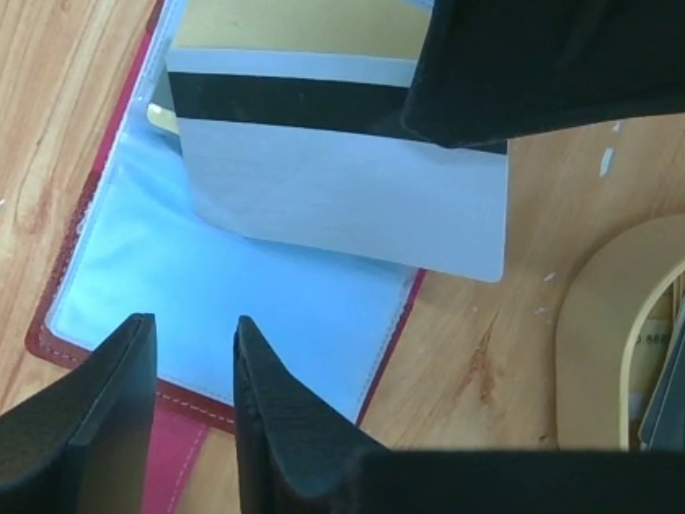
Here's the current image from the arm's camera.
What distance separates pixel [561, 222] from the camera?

Around 22.9 centimeters.

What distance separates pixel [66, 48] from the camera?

Around 19.1 centimeters.

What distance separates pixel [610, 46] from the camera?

Around 11.6 centimeters.

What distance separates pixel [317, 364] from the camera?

Around 21.2 centimeters.

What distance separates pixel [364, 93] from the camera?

Around 15.6 centimeters.

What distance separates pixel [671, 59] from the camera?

Around 11.3 centimeters.

